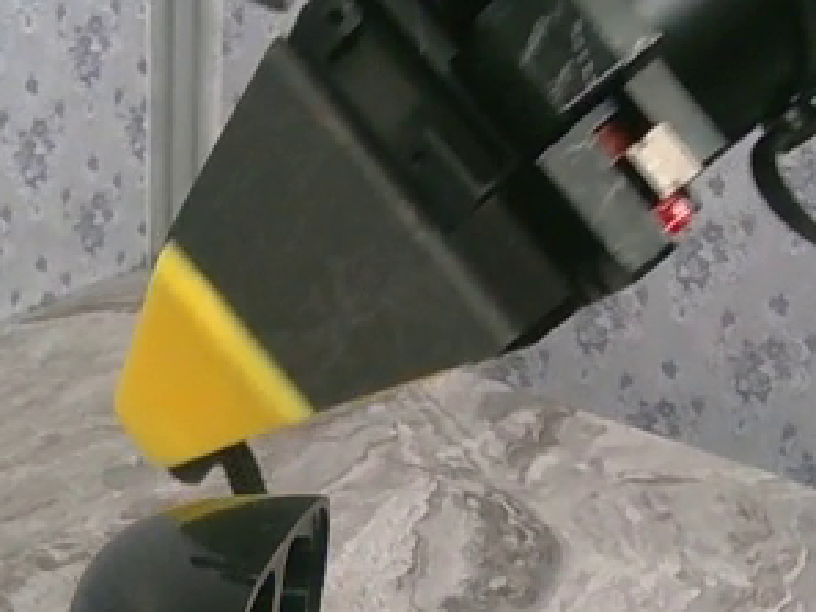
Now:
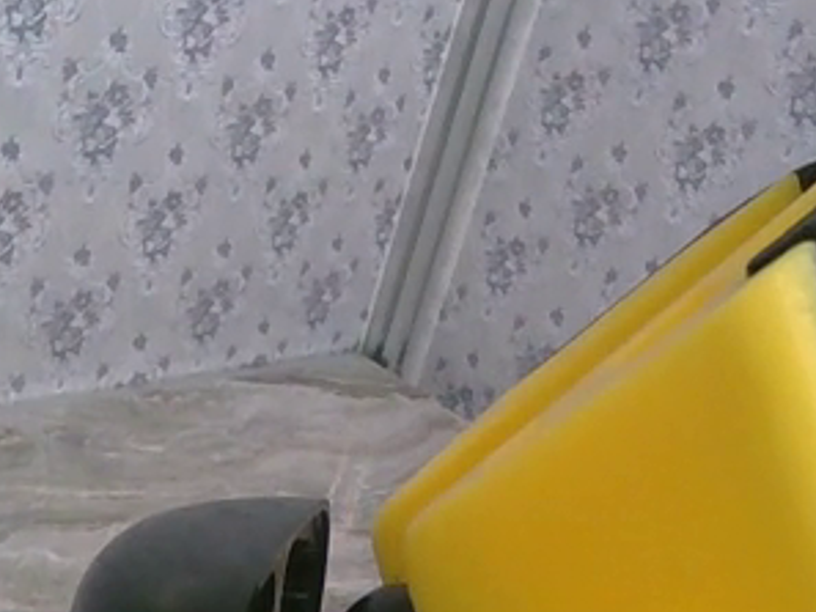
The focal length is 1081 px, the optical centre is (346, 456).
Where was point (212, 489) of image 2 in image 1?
[20, 433]
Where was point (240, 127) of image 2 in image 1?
out of view
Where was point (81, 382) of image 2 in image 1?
out of view
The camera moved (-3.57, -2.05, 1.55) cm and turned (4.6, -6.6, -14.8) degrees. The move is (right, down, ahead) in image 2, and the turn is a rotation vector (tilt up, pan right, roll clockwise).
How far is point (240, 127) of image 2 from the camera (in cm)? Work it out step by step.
Match in image 1: out of view, so can't triangulate
Depth ~ 69.6 cm
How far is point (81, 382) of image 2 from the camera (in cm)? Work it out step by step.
Match in image 1: out of view, so can't triangulate
Depth ~ 70.3 cm
